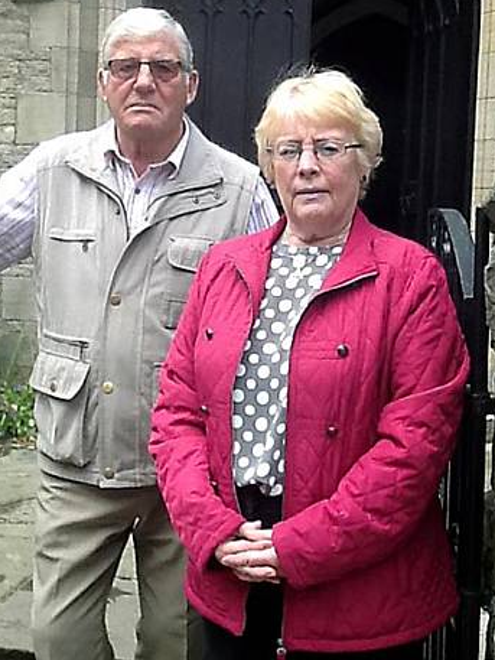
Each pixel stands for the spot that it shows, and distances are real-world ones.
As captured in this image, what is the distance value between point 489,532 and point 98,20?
17.5ft

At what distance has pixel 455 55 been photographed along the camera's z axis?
283 inches

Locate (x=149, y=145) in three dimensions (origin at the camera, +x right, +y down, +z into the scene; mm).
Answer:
(-211, -397, 2495)

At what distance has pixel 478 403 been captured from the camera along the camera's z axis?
215 centimetres

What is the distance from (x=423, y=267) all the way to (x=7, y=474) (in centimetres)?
390

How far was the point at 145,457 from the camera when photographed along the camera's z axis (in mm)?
2511

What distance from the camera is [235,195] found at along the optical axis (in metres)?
2.58

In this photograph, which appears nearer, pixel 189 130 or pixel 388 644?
pixel 388 644

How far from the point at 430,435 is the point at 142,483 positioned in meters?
0.80

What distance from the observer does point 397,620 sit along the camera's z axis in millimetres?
2015

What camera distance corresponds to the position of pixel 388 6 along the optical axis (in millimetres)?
10579

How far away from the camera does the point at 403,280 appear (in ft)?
6.59

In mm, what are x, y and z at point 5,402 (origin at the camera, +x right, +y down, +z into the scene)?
(-1348, 400, 6518)

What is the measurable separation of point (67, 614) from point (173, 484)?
0.67 metres

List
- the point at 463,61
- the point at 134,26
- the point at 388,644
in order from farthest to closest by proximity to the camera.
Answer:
the point at 463,61, the point at 134,26, the point at 388,644

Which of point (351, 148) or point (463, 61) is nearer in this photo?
point (351, 148)

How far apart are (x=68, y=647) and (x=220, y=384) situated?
0.87m

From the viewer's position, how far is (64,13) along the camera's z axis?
6.77 metres

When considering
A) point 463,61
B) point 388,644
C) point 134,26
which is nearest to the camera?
point 388,644

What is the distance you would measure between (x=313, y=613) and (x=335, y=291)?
55cm

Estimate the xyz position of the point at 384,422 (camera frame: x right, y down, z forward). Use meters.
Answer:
(0.23, 0.15, 1.95)

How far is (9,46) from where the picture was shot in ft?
22.6

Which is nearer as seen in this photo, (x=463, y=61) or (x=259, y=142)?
(x=259, y=142)
